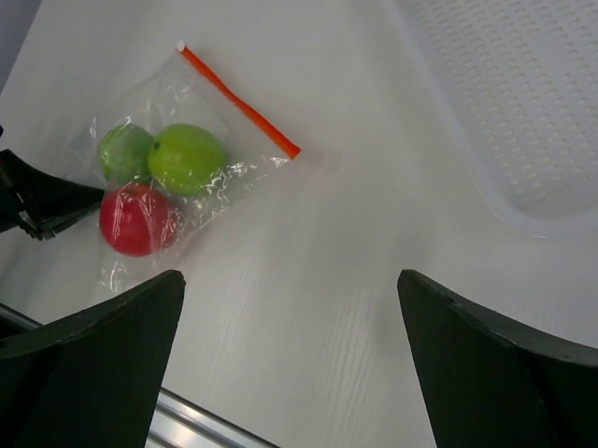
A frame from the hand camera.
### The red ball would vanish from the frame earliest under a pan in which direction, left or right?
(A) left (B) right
B

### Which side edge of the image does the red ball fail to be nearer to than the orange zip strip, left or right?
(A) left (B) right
B

